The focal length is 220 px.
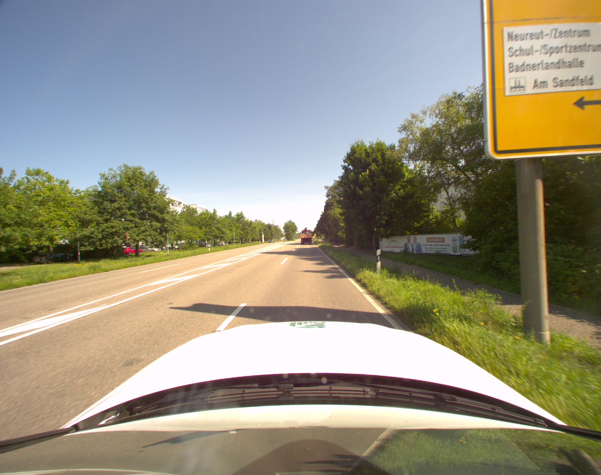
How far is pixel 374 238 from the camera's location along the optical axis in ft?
69.0

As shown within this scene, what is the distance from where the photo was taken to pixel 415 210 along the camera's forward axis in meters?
17.5

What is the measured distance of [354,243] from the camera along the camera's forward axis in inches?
1157

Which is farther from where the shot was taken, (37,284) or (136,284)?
(37,284)

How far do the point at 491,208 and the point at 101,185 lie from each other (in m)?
35.5

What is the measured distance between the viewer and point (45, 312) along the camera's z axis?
5.04 m

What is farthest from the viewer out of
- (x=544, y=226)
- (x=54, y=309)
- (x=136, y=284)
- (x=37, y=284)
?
(x=37, y=284)

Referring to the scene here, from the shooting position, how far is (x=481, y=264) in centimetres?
836

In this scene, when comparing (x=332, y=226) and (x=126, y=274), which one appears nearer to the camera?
(x=126, y=274)

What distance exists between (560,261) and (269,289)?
7.14 meters

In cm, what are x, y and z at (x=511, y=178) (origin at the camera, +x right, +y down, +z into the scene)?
(633, -175, 688)

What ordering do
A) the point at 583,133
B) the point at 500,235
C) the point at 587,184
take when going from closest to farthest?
1. the point at 583,133
2. the point at 587,184
3. the point at 500,235

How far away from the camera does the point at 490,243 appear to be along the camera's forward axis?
27.4 ft

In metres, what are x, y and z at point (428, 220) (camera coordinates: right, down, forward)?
(9.81, -1.25, 17.86)

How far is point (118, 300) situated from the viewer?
19.2ft

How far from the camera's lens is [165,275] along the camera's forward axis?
1012cm

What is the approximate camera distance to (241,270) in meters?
10.8

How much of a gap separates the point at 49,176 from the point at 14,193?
25891mm

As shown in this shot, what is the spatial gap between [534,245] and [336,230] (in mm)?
36731

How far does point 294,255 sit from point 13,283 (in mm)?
14730

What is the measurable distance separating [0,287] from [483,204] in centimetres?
1958

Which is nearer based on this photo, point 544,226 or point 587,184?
point 587,184

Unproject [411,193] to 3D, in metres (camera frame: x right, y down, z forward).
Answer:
(8.49, -3.33, 17.91)
